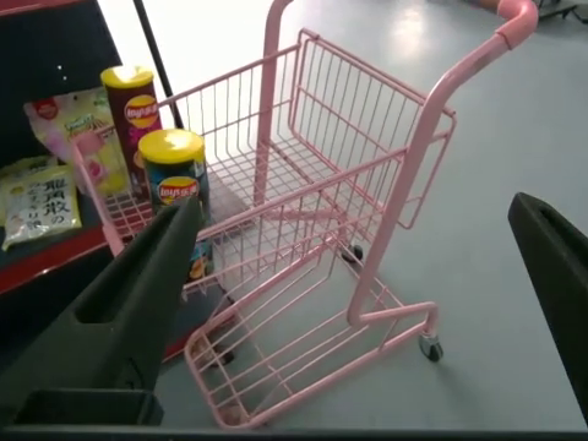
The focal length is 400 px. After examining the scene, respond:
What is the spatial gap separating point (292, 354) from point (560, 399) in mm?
728

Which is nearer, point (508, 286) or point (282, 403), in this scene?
point (282, 403)

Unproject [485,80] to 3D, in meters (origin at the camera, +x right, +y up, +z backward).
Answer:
(1.010, 0.741, -2.062)

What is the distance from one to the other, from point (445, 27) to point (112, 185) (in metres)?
2.46

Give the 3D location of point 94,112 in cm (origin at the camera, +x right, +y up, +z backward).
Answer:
(-35.4, 19.4, -74.4)

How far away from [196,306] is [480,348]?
0.81 metres

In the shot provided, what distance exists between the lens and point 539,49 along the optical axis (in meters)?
2.33

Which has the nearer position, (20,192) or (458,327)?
(20,192)

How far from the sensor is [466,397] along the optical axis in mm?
1052

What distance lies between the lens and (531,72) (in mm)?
2129

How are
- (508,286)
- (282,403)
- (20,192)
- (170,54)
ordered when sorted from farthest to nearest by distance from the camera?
(170,54), (508,286), (282,403), (20,192)

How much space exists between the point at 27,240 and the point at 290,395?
671 millimetres

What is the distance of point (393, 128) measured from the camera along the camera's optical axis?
1771mm

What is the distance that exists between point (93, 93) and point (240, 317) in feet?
2.13

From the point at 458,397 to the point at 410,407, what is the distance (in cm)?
13.4

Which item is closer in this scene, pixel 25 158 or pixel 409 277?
pixel 25 158

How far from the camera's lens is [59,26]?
31.75 inches

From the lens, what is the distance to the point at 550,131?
178.2 centimetres

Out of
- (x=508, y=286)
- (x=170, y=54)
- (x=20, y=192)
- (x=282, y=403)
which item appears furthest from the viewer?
(x=170, y=54)

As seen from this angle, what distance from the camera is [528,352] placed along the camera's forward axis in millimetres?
1121

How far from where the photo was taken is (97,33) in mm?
849

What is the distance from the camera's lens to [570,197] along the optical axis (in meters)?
1.52

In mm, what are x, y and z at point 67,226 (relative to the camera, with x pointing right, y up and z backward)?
(-407, -10, -757)
